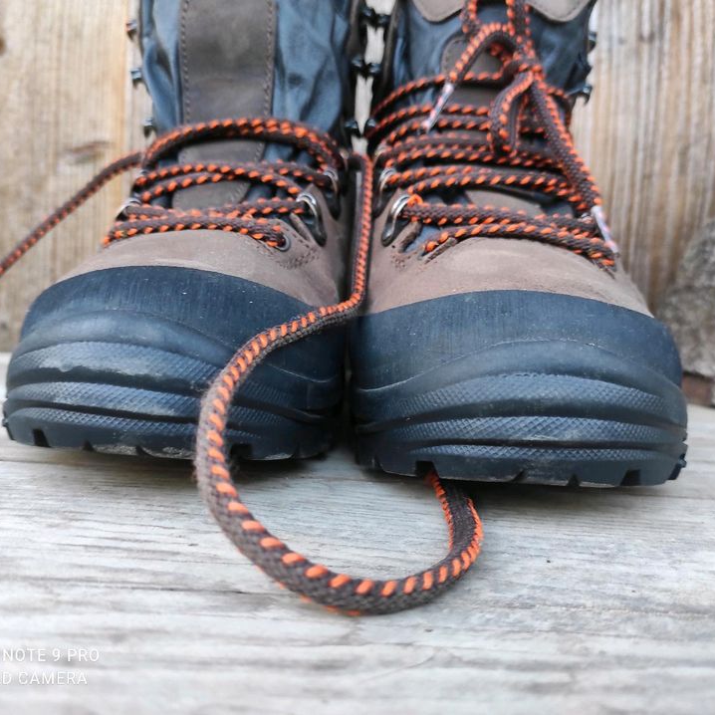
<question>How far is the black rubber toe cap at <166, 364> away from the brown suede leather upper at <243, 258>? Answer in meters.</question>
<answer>around 0.062 m</answer>
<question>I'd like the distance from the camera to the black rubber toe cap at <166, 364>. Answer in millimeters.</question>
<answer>around 284 mm</answer>
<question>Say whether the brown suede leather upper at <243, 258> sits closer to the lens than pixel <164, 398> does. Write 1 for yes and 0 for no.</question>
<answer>0</answer>
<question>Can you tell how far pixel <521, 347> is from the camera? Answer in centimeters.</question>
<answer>around 29.1 cm</answer>
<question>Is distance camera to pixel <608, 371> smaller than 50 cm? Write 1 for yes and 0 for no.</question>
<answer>1</answer>
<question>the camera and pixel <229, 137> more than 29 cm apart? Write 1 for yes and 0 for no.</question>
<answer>1</answer>
